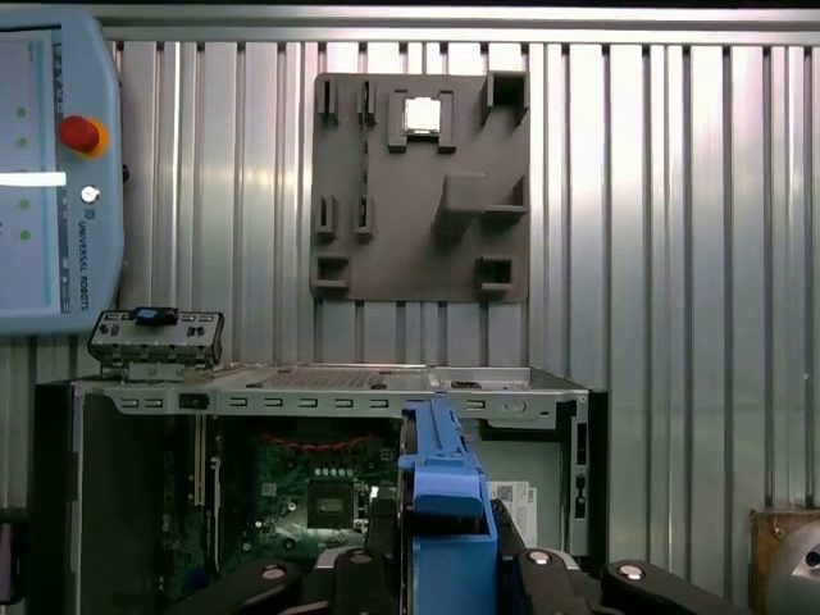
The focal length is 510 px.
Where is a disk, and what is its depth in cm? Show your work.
Position in the image: (442, 492)
Opposite edges: (403, 505), (491, 504)
Size in pixels = √((491 - 403)² + (505 - 504)²) = 88 px
True size ≈ 2.3 cm
Distance = focal length · true size / size in pixels = 510 · 2.3 / 88 = 13.3 cm
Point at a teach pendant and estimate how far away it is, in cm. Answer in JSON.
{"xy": [58, 168], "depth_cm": 44.8}
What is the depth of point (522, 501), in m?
0.329
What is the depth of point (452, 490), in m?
0.128
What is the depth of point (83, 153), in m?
0.443
